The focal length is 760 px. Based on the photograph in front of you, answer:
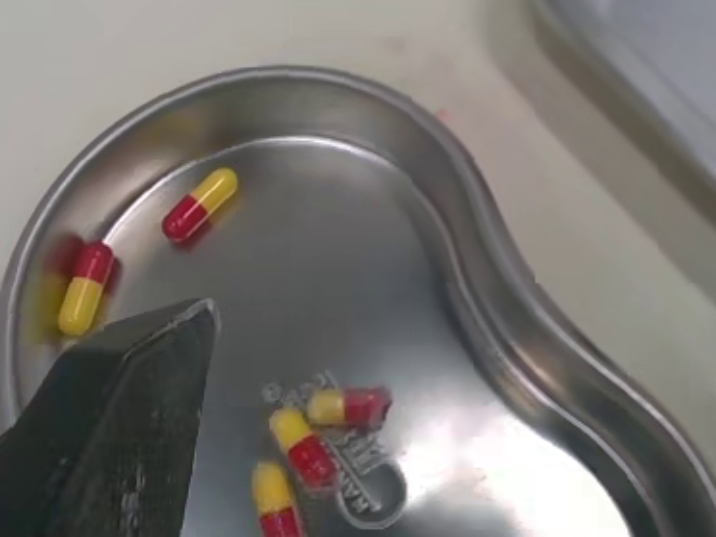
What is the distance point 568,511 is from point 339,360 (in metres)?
0.061

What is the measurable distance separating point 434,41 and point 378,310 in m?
0.090

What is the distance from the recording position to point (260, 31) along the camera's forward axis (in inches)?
8.94

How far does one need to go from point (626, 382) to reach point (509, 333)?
0.096 ft

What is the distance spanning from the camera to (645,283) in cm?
18.9

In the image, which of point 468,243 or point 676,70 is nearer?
point 468,243

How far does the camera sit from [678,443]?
146mm

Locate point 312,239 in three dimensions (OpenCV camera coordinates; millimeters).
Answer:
(-11, -7, 192)

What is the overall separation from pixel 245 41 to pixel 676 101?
12.3cm

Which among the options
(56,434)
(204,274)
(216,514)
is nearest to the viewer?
(56,434)

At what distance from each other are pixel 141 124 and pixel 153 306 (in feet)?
0.143

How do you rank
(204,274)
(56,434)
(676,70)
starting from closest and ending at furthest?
(56,434) → (204,274) → (676,70)

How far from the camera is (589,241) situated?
0.638 feet

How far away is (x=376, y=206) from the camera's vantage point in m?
0.196

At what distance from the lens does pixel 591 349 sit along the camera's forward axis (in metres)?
0.157

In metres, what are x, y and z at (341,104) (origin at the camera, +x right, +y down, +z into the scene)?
(-0.004, -0.042, 0.195)

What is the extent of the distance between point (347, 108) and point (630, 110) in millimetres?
78

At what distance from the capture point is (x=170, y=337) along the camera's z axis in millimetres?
85

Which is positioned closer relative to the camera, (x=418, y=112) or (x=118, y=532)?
(x=118, y=532)

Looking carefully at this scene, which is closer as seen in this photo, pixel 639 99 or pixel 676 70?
pixel 639 99

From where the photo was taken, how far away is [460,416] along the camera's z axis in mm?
172

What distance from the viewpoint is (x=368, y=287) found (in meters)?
0.187

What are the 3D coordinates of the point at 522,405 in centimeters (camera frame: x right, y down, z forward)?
(3.8, 3.2, 17.4)
